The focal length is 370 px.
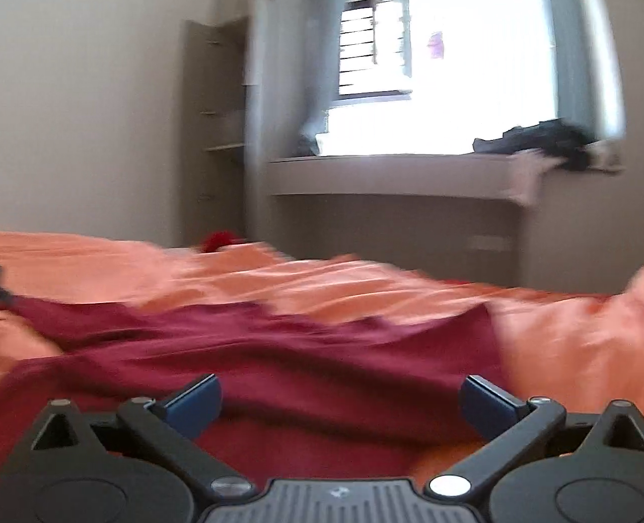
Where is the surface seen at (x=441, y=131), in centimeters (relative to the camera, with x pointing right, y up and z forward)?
(79.2, 88.7, 233.2)

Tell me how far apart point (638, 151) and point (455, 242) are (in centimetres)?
119.5

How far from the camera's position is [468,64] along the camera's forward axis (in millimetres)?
2234

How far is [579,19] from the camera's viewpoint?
57.54 inches

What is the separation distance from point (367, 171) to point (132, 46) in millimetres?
1527

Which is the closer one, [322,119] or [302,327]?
[302,327]

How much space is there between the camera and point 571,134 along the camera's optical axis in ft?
4.496

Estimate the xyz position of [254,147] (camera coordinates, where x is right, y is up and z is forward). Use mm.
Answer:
(-361, 610, 1914)

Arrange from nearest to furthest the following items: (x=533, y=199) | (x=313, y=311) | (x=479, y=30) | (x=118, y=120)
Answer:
1. (x=313, y=311)
2. (x=533, y=199)
3. (x=118, y=120)
4. (x=479, y=30)

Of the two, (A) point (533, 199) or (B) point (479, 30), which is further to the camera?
(B) point (479, 30)

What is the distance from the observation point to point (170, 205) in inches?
82.61

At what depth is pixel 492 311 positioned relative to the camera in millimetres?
320

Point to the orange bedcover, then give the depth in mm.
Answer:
(639, 351), 235 mm

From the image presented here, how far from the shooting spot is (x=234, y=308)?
1.729 ft

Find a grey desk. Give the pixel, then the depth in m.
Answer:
[397,180], 1.752 m

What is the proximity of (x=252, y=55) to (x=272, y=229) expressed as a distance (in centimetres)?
99.9

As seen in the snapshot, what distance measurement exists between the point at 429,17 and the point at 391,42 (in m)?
0.573

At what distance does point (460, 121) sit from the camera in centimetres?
226.4

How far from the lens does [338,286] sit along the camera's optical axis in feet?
1.981
